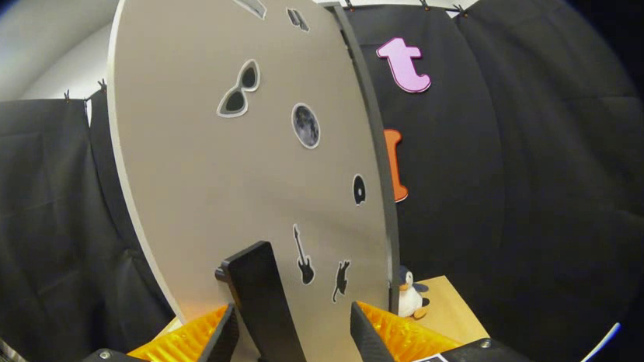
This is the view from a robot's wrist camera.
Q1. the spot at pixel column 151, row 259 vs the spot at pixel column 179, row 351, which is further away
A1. The spot at pixel column 151, row 259

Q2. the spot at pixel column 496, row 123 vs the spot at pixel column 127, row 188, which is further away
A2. The spot at pixel column 496, row 123

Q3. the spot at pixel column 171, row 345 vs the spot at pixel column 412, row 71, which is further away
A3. The spot at pixel column 412, row 71

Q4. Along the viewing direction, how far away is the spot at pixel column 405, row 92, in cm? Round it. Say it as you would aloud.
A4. Eighty centimetres

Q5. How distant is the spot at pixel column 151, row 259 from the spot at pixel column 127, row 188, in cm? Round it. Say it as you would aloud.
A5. Four centimetres

